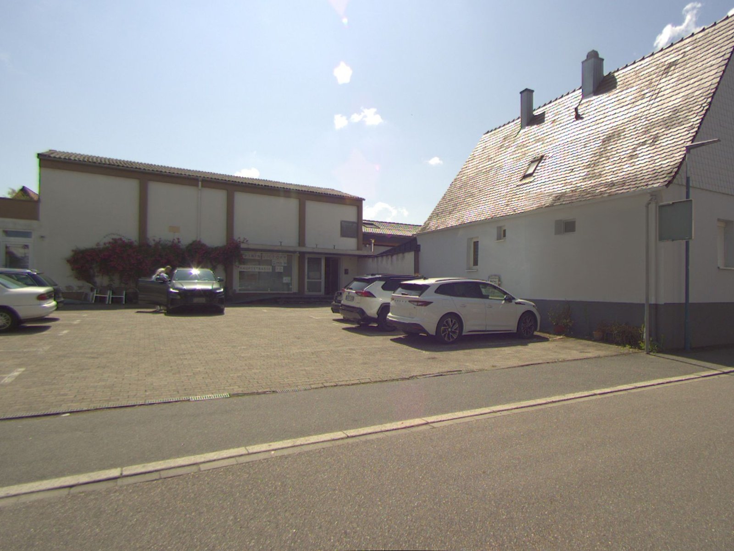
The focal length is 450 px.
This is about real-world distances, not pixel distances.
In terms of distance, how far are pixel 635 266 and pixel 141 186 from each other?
21.0m

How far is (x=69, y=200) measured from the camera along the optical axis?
20970 mm

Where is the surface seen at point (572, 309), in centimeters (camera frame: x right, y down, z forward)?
(608, 97, 1293)

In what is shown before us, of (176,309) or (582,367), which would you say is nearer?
(582,367)

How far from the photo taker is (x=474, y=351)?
32.6ft

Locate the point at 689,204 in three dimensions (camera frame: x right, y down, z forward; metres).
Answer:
(8.33, -1.76, 11.11)

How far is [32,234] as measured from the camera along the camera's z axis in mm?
20346

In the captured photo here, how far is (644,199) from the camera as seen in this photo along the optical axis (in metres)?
10.9

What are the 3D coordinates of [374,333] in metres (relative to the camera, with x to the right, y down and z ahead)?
(0.22, 1.53, 12.46)

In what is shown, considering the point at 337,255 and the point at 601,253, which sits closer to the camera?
the point at 601,253

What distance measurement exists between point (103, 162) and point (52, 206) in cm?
278

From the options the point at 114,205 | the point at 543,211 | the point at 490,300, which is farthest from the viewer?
the point at 114,205

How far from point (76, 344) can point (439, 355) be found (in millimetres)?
7504

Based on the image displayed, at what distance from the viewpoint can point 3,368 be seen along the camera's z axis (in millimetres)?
7606

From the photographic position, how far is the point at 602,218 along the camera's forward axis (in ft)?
38.8

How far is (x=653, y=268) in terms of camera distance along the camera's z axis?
10673mm

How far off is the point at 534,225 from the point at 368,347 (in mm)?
7658

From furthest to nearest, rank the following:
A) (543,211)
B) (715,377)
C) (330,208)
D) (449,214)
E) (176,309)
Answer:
(330,208) → (449,214) → (176,309) → (543,211) → (715,377)

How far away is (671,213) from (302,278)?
771 inches

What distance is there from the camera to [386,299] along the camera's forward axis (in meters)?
11.9

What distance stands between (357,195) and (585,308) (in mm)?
17700

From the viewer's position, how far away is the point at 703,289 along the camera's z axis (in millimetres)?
11322

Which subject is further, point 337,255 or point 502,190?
point 337,255
